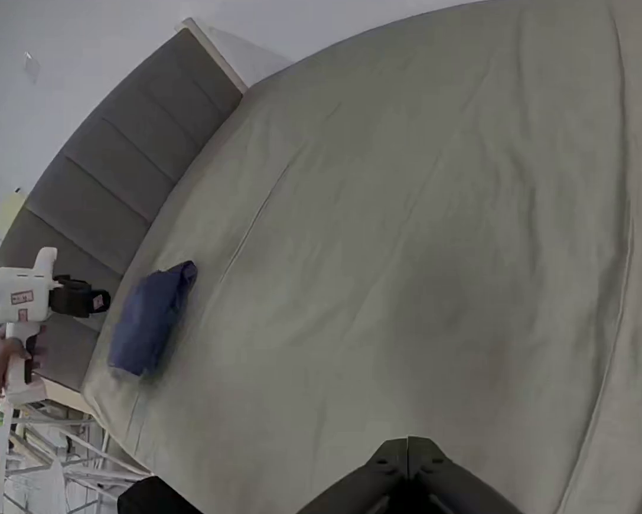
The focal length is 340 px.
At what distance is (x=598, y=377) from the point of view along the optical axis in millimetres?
165

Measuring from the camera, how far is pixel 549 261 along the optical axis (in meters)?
0.234

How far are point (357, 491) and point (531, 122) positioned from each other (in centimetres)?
42.5

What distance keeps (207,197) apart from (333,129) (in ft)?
1.073

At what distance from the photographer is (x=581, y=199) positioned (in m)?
0.245

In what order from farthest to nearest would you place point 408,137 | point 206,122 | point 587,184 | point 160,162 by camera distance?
point 206,122, point 160,162, point 408,137, point 587,184

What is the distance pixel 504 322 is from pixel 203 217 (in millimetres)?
607

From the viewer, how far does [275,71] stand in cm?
114.9

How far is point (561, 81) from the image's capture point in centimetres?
34.6

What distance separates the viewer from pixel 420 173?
1.251ft

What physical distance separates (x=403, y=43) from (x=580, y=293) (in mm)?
717

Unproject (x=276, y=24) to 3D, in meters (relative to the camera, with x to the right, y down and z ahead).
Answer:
(-0.196, -0.785, 0.984)

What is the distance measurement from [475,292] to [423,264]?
6.2cm

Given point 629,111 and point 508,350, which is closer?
point 508,350

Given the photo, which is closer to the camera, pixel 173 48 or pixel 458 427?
pixel 458 427

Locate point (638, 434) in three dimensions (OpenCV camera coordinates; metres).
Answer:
(0.203, 0.113, 0.126)

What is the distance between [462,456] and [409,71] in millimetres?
627

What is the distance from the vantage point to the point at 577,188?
0.253 m

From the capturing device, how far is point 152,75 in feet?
3.003

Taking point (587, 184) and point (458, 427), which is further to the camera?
point (587, 184)

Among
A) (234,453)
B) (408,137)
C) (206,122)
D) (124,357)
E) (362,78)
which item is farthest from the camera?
(206,122)

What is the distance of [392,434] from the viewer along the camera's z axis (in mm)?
235

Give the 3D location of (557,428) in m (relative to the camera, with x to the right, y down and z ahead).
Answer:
(0.157, 0.115, 0.165)
